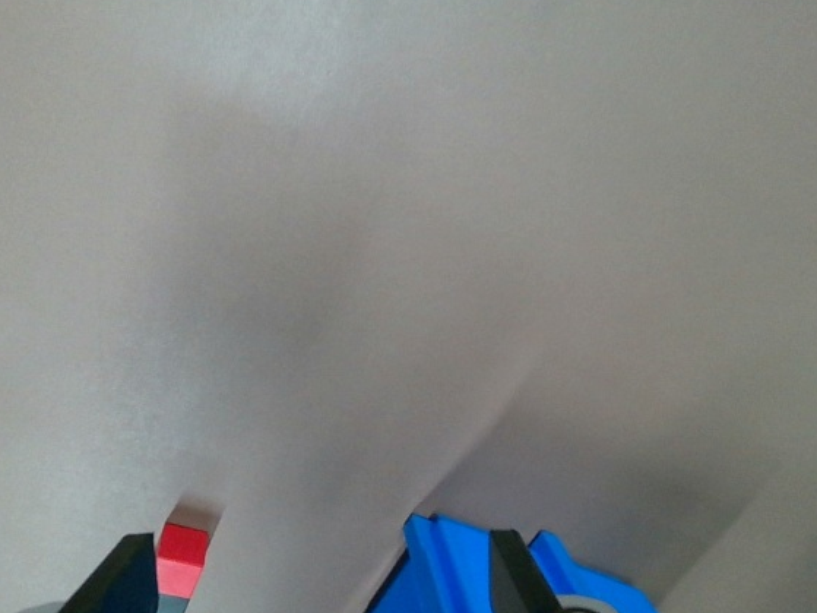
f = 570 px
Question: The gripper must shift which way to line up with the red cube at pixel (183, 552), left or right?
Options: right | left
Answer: left

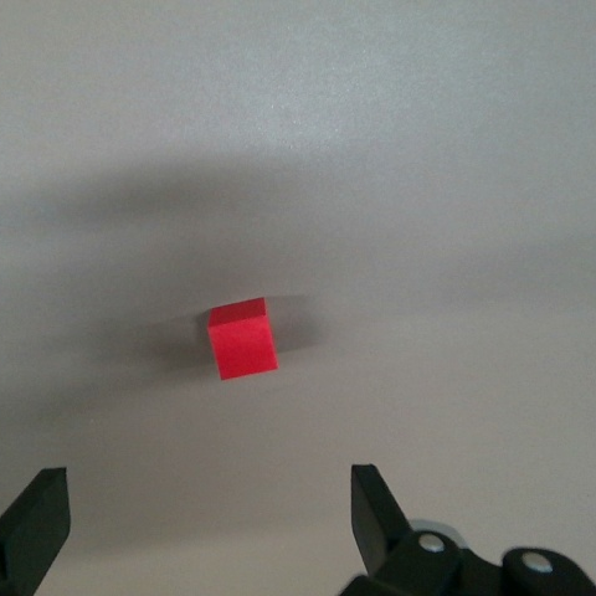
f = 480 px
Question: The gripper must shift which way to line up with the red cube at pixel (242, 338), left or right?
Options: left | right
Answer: right

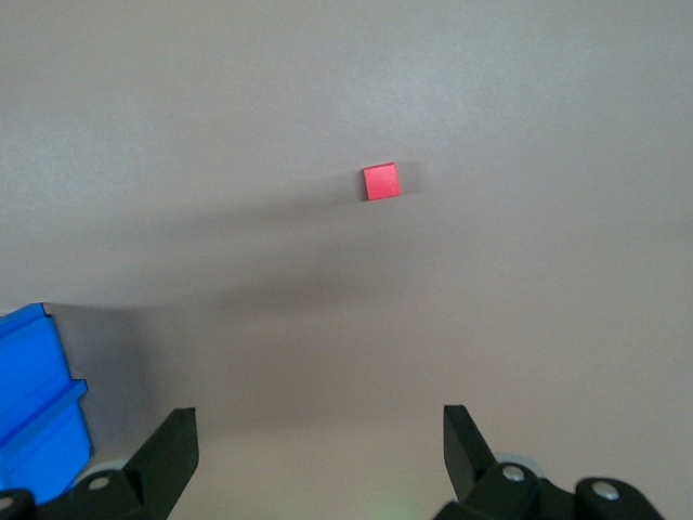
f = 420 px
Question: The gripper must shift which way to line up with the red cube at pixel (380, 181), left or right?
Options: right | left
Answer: right

